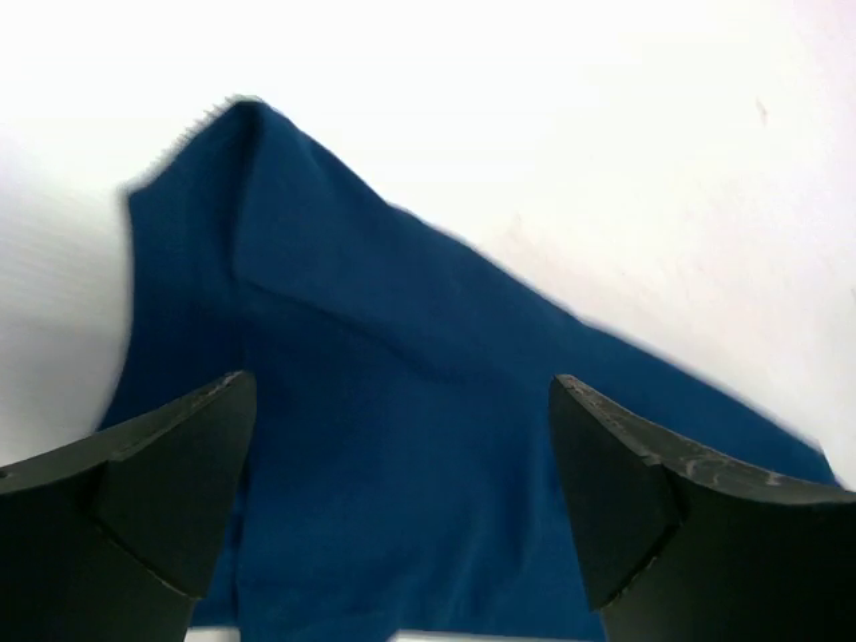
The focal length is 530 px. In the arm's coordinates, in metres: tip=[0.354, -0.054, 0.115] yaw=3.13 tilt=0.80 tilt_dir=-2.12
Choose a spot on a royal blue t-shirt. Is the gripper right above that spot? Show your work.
Royal blue t-shirt: pixel (399, 504)
Where the gripper would land: (311, 324)
Error right in the picture: about 0.041 m
Error up in the picture: about -0.099 m
Picture right, in the arm's axes = (cos(yaw), sin(yaw)) = (cos(3.13), sin(3.13)) = (-1.000, 0.012)
Picture up, in the arm's axes = (-sin(yaw), cos(yaw)) = (-0.012, -1.000)
Move = error right * picture right + error up * picture up = 0.041 * (-1.000, 0.012) + (-0.099) * (-0.012, -1.000) = (-0.040, 0.099) m
New position = tip + move = (0.354, -0.054) + (-0.040, 0.099) = (0.314, 0.045) m
Distance to move = sqrt((-0.040)^2 + 0.099^2) = 0.107 m
Lined up (within 0.02 m)? 0.107 >= 0.02, so no
